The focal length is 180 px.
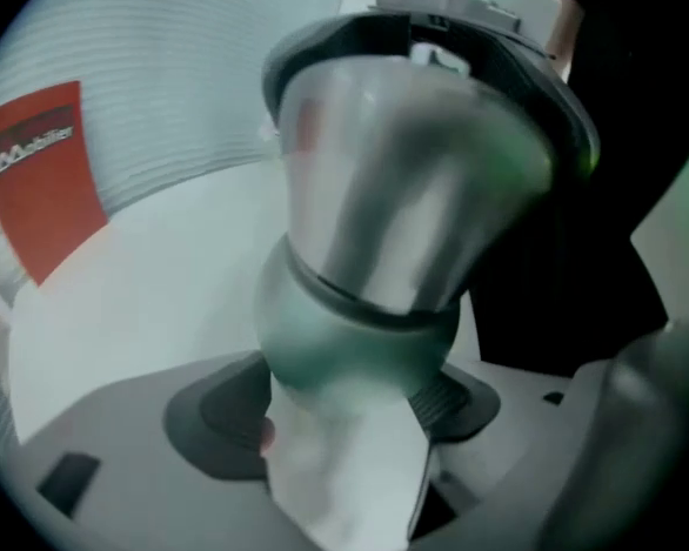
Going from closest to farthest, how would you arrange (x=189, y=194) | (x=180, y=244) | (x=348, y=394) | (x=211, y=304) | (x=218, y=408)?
(x=218, y=408) < (x=348, y=394) < (x=211, y=304) < (x=180, y=244) < (x=189, y=194)

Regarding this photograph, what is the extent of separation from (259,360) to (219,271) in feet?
0.476

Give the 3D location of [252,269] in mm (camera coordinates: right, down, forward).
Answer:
(-103, -6, 184)

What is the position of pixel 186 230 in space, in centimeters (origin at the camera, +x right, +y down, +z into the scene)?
(-22.6, -6.1, 19.6)

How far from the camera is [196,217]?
222mm

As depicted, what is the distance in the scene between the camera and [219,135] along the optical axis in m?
0.334

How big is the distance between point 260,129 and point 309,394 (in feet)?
1.791

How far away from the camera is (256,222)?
0.248 meters

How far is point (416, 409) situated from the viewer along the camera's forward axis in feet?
0.246

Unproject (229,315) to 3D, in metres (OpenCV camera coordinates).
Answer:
(-0.102, 0.037, 0.141)

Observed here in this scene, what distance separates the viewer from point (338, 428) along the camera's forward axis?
0.371 ft

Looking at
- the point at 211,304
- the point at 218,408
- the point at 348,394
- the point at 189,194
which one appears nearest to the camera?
the point at 218,408

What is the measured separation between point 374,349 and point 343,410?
4.3cm

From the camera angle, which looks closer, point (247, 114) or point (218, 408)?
point (218, 408)

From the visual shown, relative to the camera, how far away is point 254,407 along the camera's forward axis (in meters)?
0.064

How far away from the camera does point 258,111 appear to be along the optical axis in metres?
0.383

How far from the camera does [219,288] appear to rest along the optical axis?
15.5 cm

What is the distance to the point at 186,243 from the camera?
180mm

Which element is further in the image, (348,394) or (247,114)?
(247,114)

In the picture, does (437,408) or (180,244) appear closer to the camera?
(437,408)

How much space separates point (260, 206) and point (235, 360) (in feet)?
0.958

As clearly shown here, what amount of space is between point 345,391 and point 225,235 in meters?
0.242
